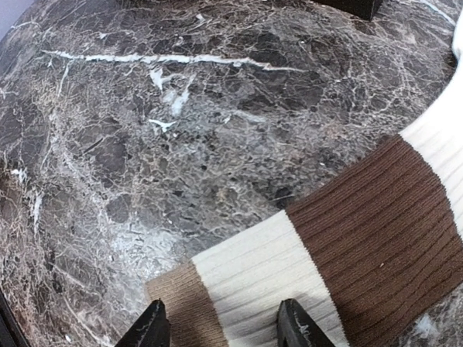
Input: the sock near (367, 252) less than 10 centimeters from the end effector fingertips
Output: Yes
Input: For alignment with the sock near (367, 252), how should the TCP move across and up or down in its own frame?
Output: Right: 5.6 centimeters; up: 2.2 centimeters
